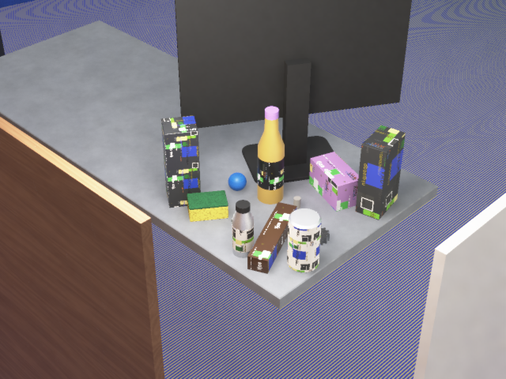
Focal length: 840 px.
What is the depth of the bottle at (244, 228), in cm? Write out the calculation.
Physical size ~ 4.2 cm
Endpoints: (232, 228), (253, 228)
Apparent size = 253 - 232 = 21 px
Distance = focal length * physical size / apparent size = 840 * 4.2 / 21 = 168.0 cm
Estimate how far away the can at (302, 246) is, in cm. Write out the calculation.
Physical size ~ 13.1 cm
Endpoints: (301, 271), (305, 208)
Apparent size = sqrt((305 - 301)**2 + (271 - 208)**2) = 63 px
Distance = focal length * physical size / apparent size = 840 * 13.1 / 63 = 174.7 cm
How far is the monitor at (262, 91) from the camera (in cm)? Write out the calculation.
Physical size ~ 53.5 cm
Endpoints: (179, 91), (400, 91)
Apparent size = 400 - 179 = 221 px
Distance = focal length * physical size / apparent size = 840 * 53.5 / 221 = 203.3 cm
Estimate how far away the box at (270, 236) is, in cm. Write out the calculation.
Physical size ~ 5.4 cm
Endpoints: (261, 231), (283, 243)
Apparent size = sqrt((283 - 261)**2 + (243 - 231)**2) = 25 px
Distance = focal length * physical size / apparent size = 840 * 5.4 / 25 = 181.4 cm
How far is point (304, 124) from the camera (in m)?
1.972
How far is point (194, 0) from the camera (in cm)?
175.6
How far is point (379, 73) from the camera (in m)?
1.973
